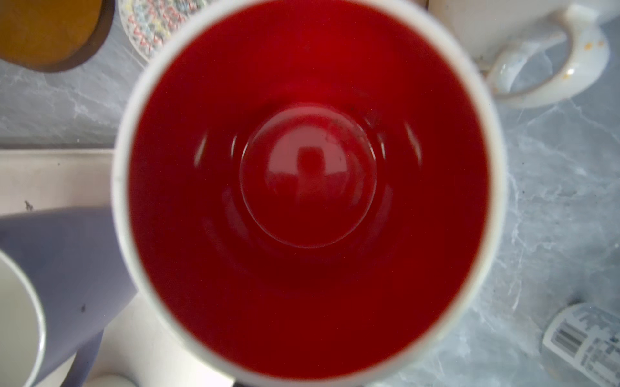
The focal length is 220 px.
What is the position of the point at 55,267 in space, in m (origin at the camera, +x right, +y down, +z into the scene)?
(-0.120, 0.037, 0.105)

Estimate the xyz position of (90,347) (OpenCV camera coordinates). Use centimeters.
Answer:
(-15.7, 11.2, 16.1)

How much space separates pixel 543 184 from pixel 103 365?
0.418 metres

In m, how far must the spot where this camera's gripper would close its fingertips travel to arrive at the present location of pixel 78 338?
0.127

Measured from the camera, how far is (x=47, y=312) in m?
0.100

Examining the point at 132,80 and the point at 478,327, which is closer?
the point at 132,80

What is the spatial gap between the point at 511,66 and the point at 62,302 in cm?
27.3

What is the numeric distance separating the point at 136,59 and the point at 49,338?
0.592 feet

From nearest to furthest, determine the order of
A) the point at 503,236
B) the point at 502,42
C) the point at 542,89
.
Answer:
the point at 542,89, the point at 502,42, the point at 503,236

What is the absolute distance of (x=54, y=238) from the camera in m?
0.115

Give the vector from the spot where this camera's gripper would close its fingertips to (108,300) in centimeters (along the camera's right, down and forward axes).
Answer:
(-11.8, 1.4, 3.9)

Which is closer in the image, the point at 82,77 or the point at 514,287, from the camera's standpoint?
the point at 82,77

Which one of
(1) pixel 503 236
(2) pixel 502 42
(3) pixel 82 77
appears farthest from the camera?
(1) pixel 503 236

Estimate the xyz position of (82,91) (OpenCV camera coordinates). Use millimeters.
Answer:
(-179, -73, 177)

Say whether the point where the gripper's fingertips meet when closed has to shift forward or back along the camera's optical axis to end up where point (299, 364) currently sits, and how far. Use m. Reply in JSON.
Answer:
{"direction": "back", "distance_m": 0.041}

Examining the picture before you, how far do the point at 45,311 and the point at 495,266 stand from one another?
310mm

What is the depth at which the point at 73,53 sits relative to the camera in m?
0.165

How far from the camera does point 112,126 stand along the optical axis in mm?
179

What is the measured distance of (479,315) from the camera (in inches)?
7.94

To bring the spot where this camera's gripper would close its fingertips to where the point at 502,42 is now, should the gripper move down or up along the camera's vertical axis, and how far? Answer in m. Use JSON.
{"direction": "up", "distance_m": 0.131}

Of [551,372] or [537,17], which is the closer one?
[537,17]

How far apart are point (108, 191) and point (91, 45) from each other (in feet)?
0.351

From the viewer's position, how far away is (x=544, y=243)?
0.198 metres

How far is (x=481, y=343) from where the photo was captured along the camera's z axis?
20.4 cm

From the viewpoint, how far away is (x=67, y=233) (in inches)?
4.82

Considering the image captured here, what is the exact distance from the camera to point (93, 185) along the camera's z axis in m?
0.179

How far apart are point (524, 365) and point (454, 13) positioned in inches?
11.57
